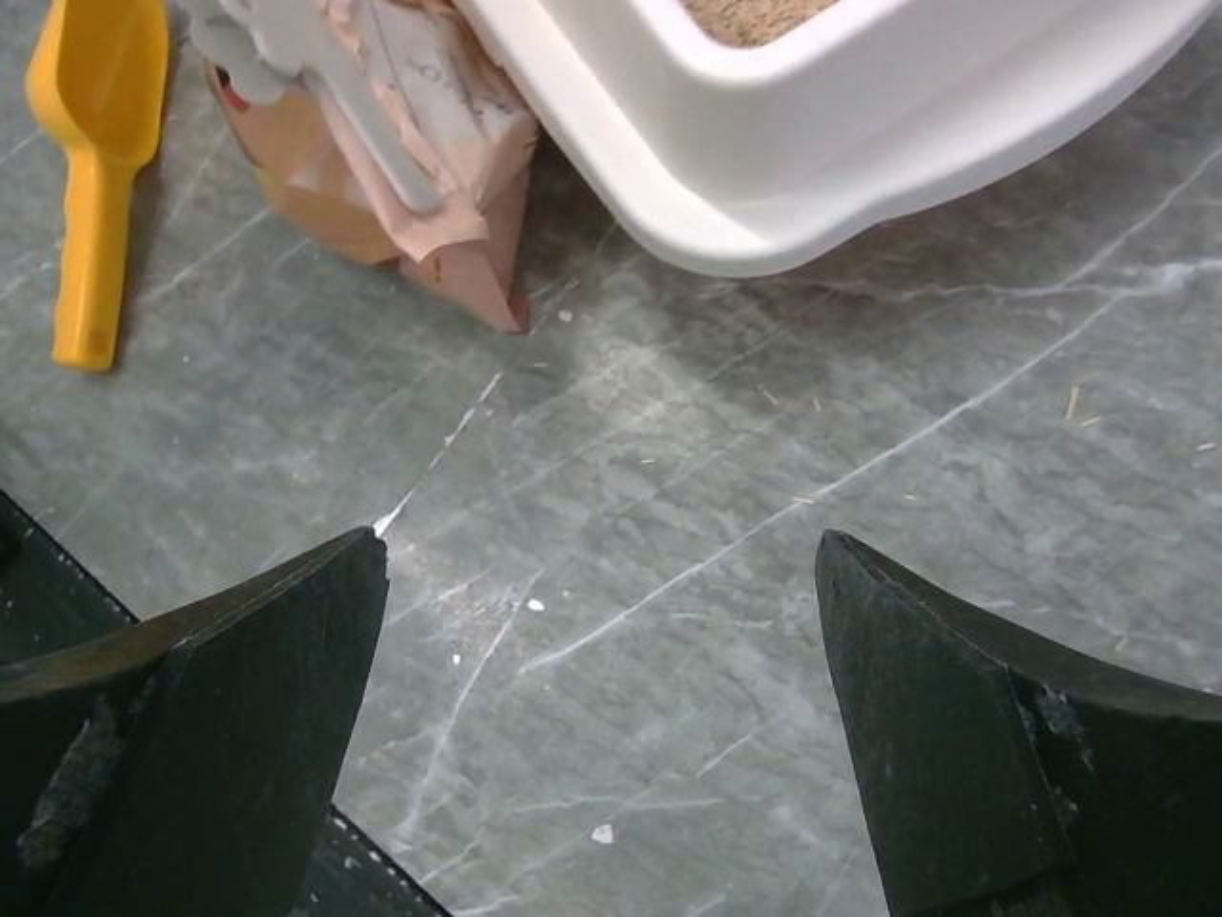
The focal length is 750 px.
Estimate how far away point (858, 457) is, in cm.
34.8
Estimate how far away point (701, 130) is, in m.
0.228
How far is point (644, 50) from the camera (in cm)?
22.3
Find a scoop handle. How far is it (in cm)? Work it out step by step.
Location: (90, 266)
Opposite edges: (83, 367), (101, 158)
Size in the image = sqrt((101 - 83)^2 + (367 - 158)^2) = 210 px
True size: about 10.9 cm
Distance = focal length * true size / size in the image = 750 * 10.9 / 210 = 38.9 cm
